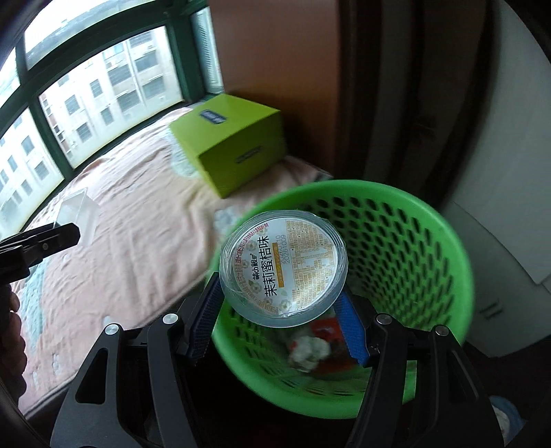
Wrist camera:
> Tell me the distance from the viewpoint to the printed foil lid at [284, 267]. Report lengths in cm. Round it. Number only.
11
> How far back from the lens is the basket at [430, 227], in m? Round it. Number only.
0.20
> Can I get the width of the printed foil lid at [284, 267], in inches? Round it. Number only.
3
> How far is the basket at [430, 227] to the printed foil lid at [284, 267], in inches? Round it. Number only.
8
